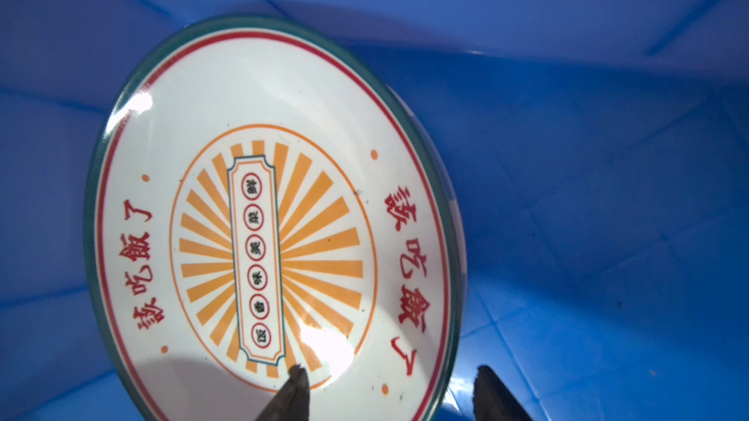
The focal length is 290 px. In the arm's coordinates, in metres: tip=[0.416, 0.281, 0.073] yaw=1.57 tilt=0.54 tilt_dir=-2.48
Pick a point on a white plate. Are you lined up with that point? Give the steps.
White plate: at (273, 232)
Spot straight below the gripper: (405, 354)
Error right in the image ~ -0.068 m
Error up in the image ~ 0.042 m
Image right, in the arm's axes = (cos(yaw), sin(yaw)) = (cos(1.57), sin(1.57)) = (0.001, 1.000)
Image up, in the arm's axes = (-sin(yaw), cos(yaw)) = (-1.000, 0.001)
Move = error right * image right + error up * image up = -0.068 * (0.001, 1.000) + 0.042 * (-1.000, 0.001) = (-0.042, -0.068) m
Goal = tip + move = (0.416, 0.281) + (-0.042, -0.068) = (0.374, 0.213) m
Distance to move = sqrt((-0.042)**2 + (-0.068)**2) = 0.080 m
Lined up (within 0.02 m)? 0.080 >= 0.02, so no
